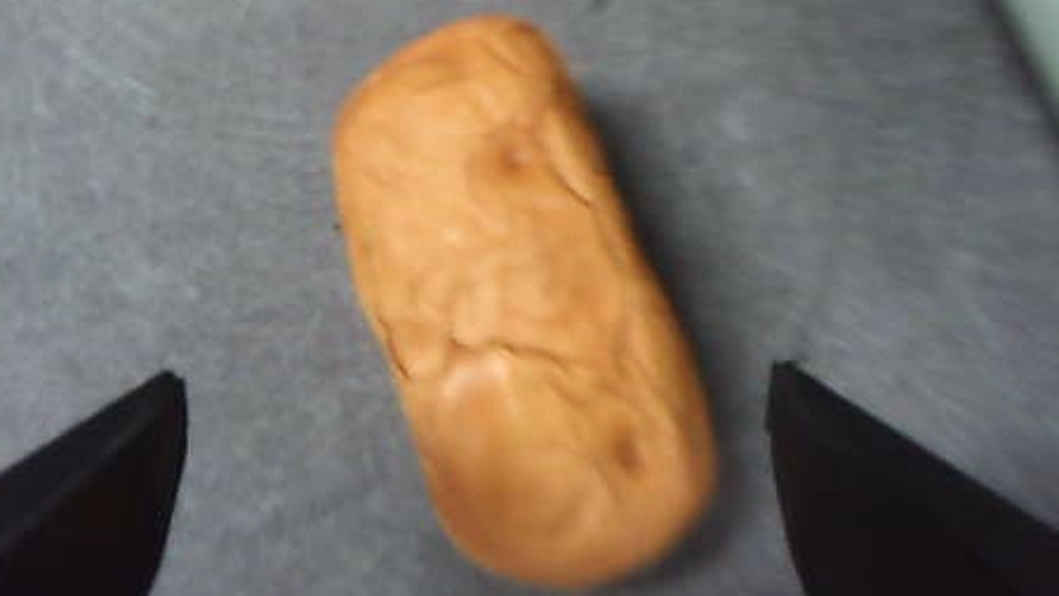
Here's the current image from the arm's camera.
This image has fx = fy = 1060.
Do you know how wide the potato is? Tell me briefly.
Close to 1.7 inches.
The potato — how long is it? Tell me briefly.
3.6 inches end to end.
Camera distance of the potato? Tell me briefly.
That's 6.2 inches.
